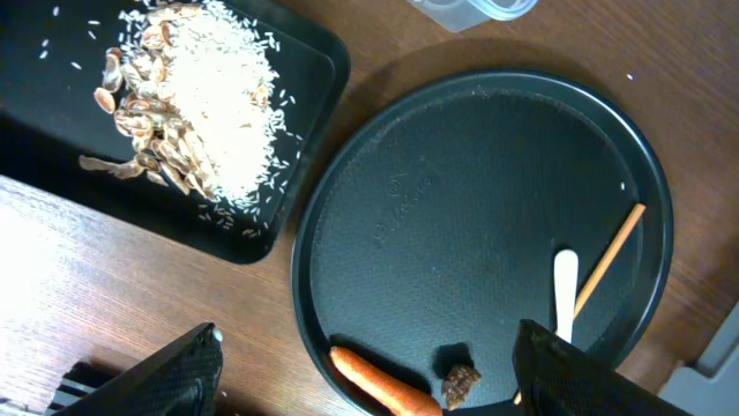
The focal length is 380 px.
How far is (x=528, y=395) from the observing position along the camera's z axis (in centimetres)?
8.8

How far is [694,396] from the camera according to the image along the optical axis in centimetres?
39.6

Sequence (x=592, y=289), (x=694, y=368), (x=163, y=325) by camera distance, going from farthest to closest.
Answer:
(x=694, y=368), (x=592, y=289), (x=163, y=325)

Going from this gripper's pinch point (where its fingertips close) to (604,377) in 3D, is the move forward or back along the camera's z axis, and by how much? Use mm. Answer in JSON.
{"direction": "back", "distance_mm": 31}

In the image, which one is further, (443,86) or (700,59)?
(700,59)

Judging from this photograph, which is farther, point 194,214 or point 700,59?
point 700,59

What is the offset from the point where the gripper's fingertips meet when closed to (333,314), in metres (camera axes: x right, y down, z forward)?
(-0.034, 0.067, 0.260)

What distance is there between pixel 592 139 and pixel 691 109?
0.105m

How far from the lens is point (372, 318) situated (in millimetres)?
360

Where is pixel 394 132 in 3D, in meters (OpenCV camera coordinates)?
(0.020, -0.065, 0.319)

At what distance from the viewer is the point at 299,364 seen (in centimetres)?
36.4

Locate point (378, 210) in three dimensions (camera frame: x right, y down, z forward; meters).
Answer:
(0.007, 0.002, 0.335)

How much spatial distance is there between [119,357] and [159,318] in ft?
0.180

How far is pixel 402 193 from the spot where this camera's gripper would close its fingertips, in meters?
0.245

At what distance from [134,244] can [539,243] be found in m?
0.368

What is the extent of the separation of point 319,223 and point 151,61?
0.589ft

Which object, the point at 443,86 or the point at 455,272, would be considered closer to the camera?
the point at 443,86

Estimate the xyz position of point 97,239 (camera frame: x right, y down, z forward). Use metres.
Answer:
(-0.231, 0.026, 0.314)

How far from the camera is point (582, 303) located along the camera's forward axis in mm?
380

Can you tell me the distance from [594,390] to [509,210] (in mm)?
303

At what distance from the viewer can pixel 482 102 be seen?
32.2 cm

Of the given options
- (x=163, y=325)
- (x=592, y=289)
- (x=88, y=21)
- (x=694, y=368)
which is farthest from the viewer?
(x=694, y=368)

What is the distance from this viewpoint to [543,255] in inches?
14.39

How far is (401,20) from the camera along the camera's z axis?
304 millimetres

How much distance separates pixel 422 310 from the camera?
0.364 m

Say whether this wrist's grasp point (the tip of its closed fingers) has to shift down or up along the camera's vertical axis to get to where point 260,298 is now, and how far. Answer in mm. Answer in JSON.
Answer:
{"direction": "down", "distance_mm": 49}

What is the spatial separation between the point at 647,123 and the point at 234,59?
374 millimetres
